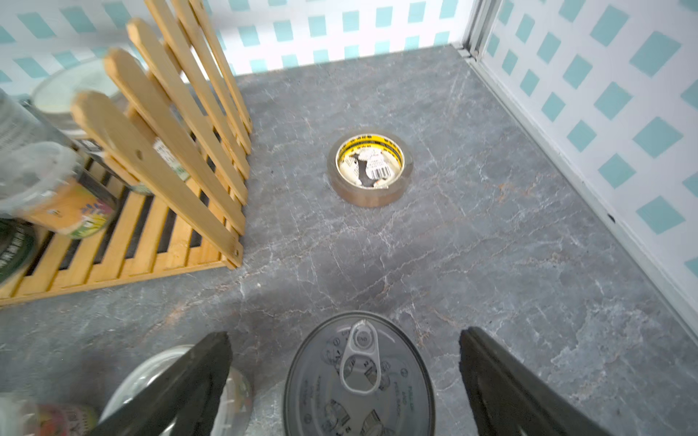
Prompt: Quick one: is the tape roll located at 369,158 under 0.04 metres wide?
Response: no

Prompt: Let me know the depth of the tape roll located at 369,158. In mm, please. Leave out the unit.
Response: 296

